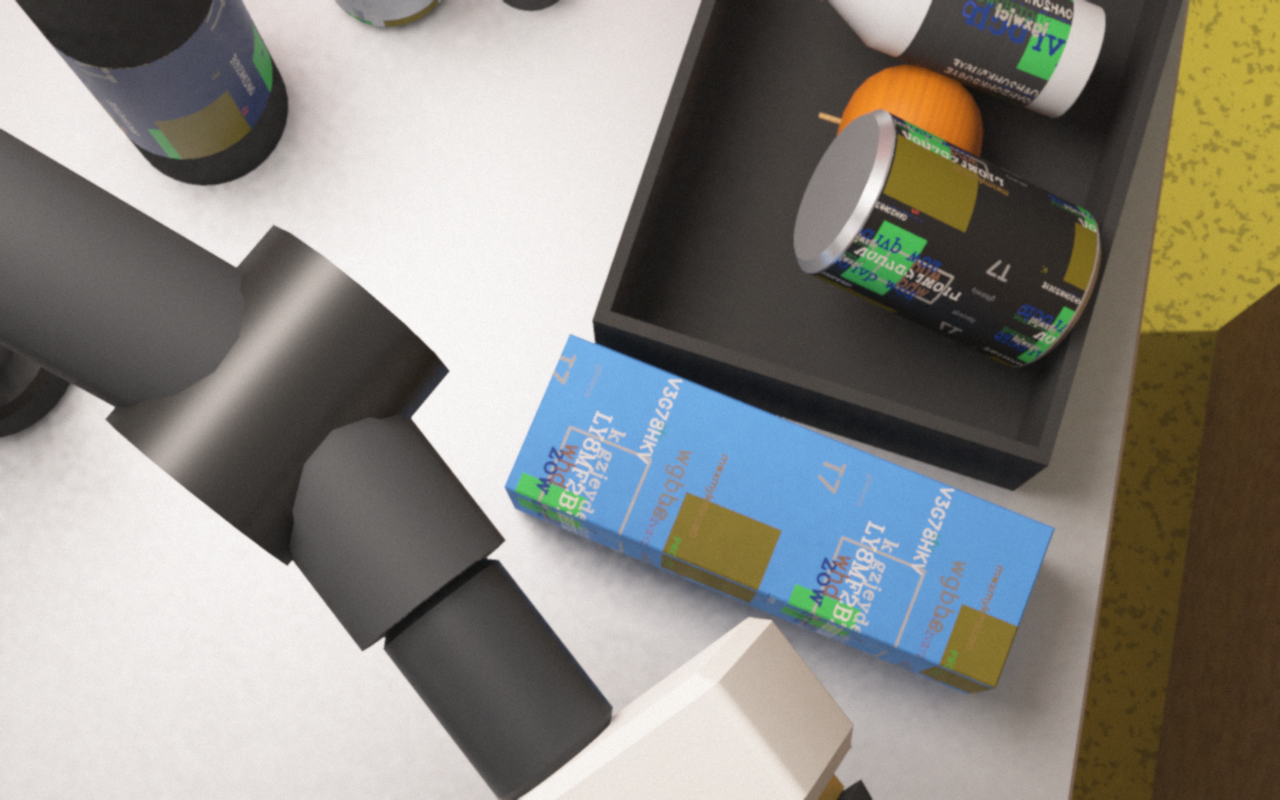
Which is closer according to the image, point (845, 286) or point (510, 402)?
point (845, 286)

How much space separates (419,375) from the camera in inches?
19.83

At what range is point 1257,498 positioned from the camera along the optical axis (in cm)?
158.6

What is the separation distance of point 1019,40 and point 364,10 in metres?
0.301

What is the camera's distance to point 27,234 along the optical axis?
471mm

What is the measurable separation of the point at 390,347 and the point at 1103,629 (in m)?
1.388

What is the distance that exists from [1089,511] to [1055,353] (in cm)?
8.2

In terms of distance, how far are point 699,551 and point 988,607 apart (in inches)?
4.77

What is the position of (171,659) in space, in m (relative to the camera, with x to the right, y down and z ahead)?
(-0.210, 0.116, 0.831)

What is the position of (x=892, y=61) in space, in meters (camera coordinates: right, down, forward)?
(0.120, -0.161, 0.882)

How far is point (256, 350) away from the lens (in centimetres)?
48.6

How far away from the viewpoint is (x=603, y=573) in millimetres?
838

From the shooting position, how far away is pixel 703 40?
2.674 feet

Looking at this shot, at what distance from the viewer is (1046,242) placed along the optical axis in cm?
75.9

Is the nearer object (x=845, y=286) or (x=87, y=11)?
(x=87, y=11)

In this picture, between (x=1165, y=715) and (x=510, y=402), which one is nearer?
(x=510, y=402)

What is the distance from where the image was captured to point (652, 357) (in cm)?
81.7

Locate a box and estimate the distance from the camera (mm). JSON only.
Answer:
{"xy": [778, 517], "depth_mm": 773}
